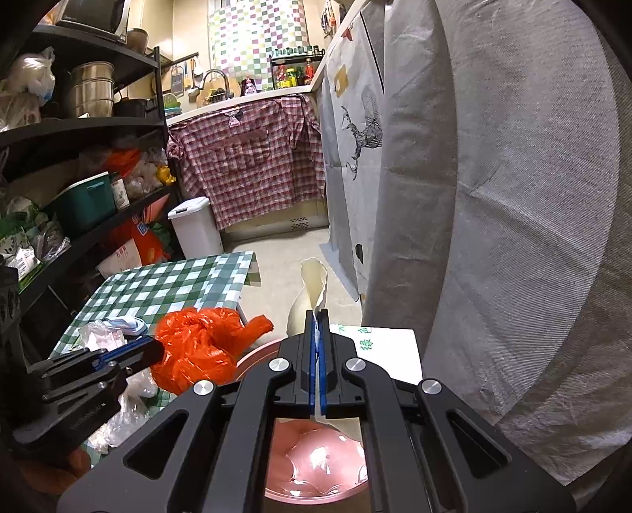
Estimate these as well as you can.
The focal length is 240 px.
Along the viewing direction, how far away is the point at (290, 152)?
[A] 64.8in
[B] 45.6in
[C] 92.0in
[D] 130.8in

B

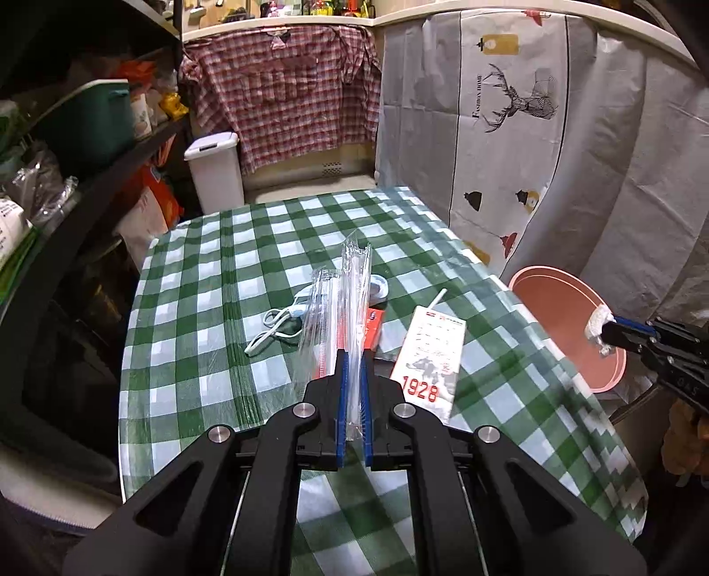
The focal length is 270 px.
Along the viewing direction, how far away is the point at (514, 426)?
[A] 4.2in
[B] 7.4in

B

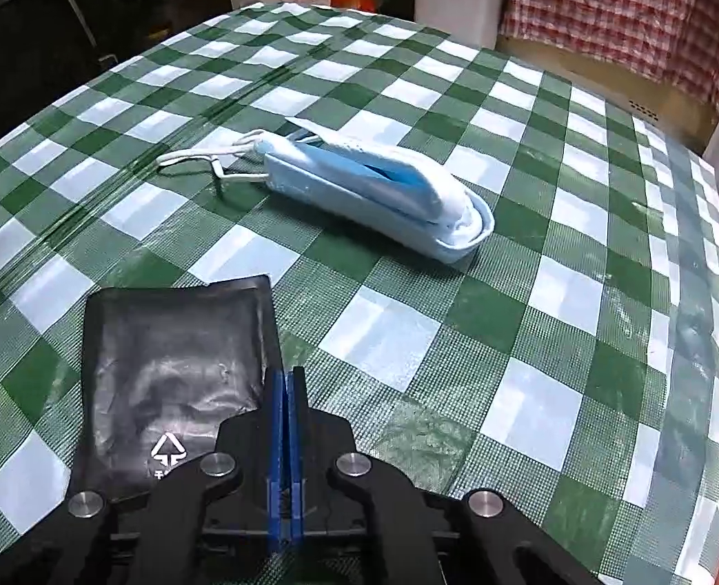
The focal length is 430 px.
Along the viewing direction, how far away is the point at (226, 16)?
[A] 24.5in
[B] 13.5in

B

